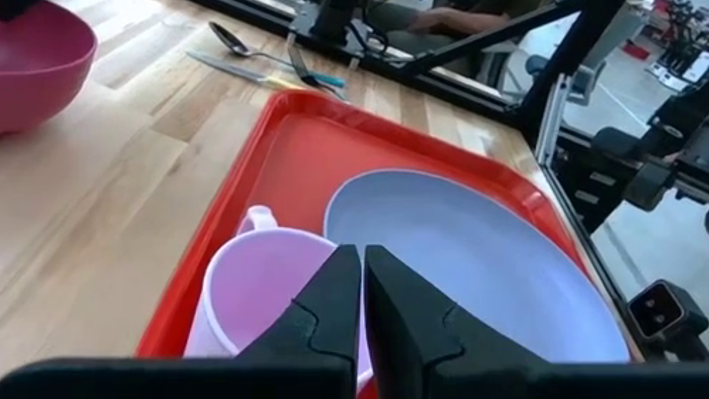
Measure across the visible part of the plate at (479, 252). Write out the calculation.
Real size ~ 24.8 cm
Edge pixels: (345, 183), (621, 336)
Apparent size = sqrt((621 - 345)**2 + (336 - 183)**2) = 316 px
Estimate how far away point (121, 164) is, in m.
0.372
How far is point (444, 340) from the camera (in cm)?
6.3
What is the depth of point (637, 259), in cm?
239.7
